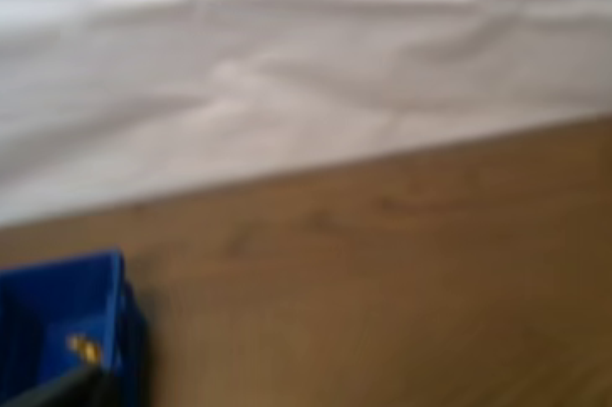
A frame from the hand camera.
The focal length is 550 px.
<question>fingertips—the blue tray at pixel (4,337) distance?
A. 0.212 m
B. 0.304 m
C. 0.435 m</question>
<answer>C</answer>
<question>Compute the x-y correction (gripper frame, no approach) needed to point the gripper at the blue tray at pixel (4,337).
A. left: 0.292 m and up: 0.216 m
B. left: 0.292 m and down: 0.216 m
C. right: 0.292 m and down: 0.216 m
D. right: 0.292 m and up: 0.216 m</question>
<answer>B</answer>
